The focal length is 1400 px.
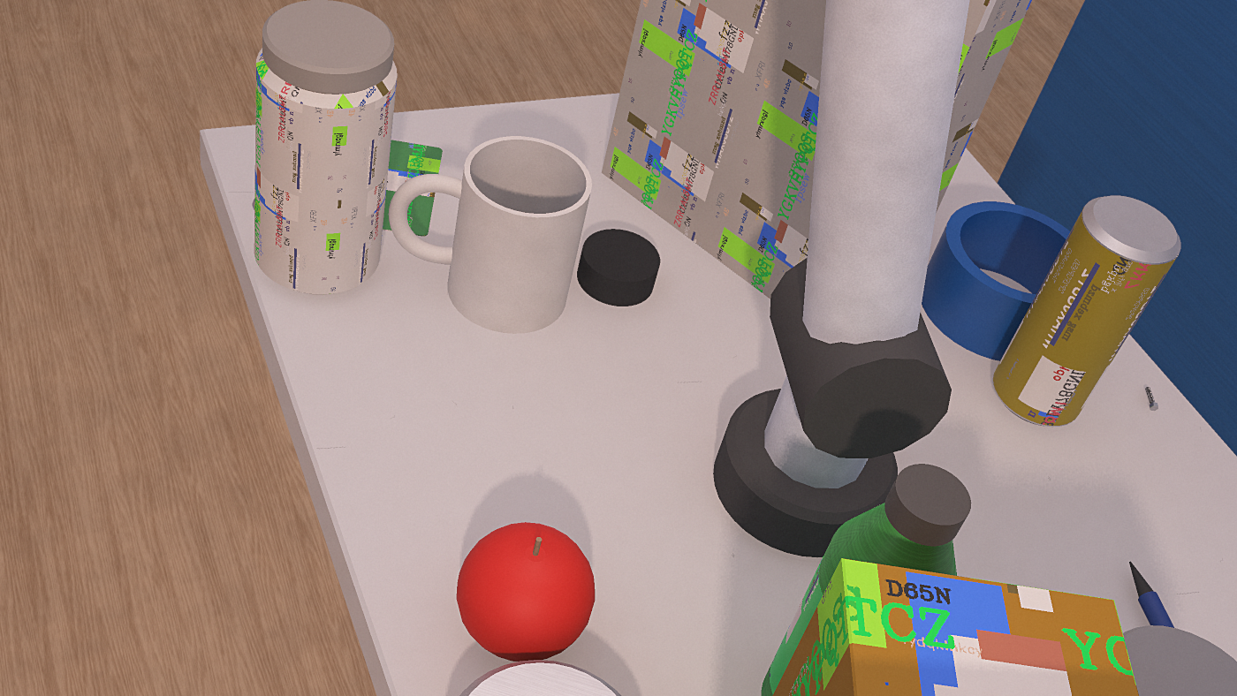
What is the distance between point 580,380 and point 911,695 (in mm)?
332

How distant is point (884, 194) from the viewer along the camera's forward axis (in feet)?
1.817

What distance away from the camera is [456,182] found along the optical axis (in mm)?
739

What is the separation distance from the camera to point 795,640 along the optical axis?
1.952ft

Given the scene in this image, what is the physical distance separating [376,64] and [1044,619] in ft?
1.304

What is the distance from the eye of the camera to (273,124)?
68.7 centimetres

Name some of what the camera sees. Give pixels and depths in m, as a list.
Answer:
- mug (499, 243): 0.728 m
- can (1085, 309): 0.737 m

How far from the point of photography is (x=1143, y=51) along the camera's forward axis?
105.2cm

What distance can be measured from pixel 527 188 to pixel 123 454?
31.66 inches

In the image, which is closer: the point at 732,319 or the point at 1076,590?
the point at 1076,590

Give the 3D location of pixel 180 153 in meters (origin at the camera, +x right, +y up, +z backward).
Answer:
(-0.554, 0.246, -1.764)

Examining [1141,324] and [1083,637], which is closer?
[1083,637]

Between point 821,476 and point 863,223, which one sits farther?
point 821,476

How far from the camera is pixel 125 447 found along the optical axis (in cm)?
142.4

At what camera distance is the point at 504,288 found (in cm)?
74.8

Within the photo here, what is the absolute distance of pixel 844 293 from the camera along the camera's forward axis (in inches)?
23.54

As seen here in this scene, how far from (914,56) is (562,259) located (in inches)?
11.14

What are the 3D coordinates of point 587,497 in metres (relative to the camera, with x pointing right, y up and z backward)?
(-0.016, -0.075, -0.699)
